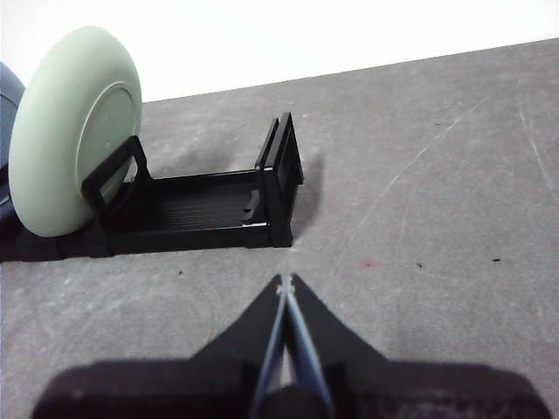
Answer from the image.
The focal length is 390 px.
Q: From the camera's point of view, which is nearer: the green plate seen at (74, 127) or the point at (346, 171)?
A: Pretty sure it's the green plate seen at (74, 127).
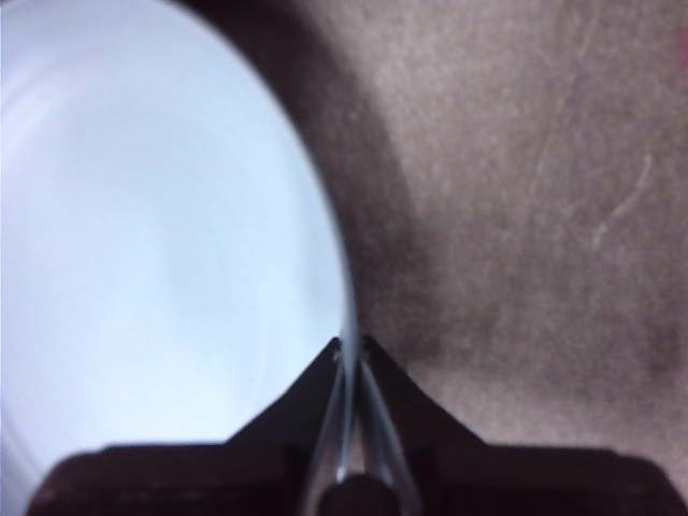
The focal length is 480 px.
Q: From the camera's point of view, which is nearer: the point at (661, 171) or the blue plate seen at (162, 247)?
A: Pretty sure it's the point at (661, 171).
